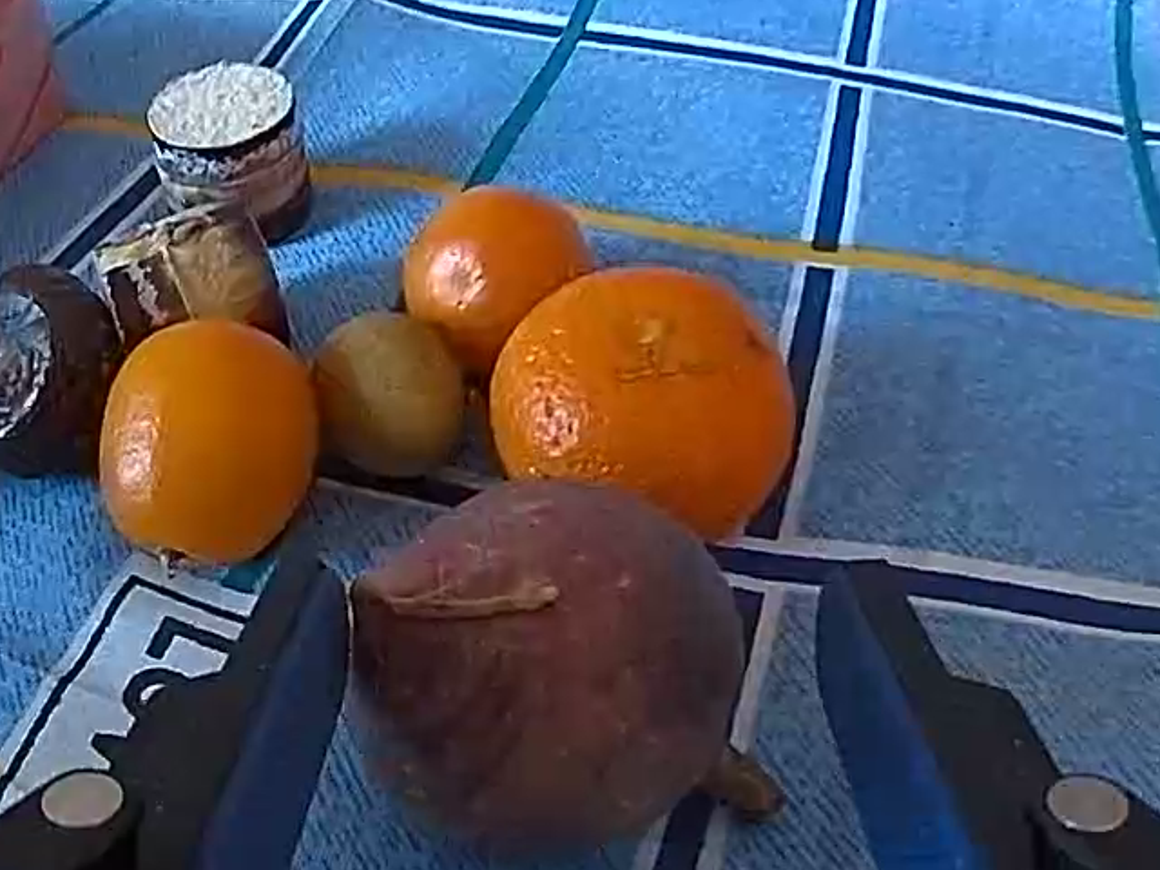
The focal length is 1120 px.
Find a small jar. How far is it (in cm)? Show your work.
Location: (223, 131)
Edge pixels: (158, 168), (301, 142)
Apparent size = √((301 - 158)² + (168 - 142)²) = 145 px
True size ≈ 3.1 cm
Depth = focal length · true size / apparent size = 1120 · 3.1 / 145 = 23.9 cm
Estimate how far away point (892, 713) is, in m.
0.091
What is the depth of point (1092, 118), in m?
0.275
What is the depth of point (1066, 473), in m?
0.182
